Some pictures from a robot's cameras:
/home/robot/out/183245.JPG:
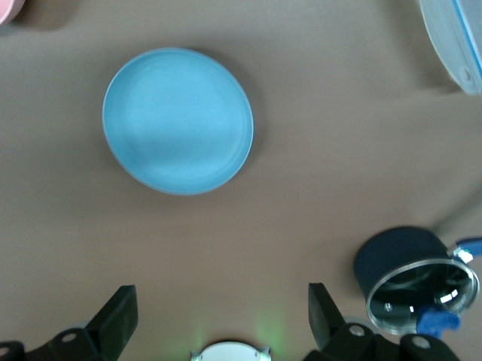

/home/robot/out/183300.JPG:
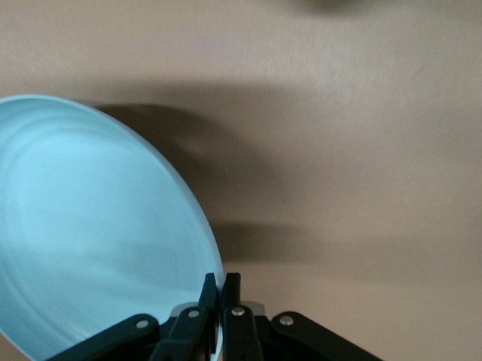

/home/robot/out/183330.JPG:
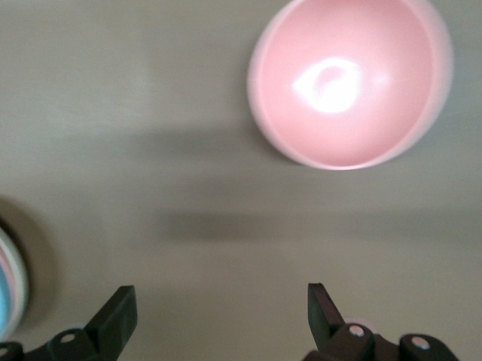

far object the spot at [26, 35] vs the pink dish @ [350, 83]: The spot at [26, 35].
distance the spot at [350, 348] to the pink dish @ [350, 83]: 0.220 m.
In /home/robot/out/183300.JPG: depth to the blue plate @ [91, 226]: 0.199 m.
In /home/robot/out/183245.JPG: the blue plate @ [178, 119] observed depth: 0.403 m.
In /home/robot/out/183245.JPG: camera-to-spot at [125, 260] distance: 0.530 m.
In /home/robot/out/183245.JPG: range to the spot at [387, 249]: 0.465 m.
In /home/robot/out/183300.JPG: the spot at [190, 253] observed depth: 0.178 m.
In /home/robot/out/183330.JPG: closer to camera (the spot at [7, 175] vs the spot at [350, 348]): The spot at [350, 348].
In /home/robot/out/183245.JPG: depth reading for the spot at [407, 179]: 0.449 m.
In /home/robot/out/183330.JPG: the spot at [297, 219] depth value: 0.293 m.
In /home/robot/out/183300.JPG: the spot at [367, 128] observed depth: 0.173 m.
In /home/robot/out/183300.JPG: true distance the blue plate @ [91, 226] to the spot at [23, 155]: 0.061 m.
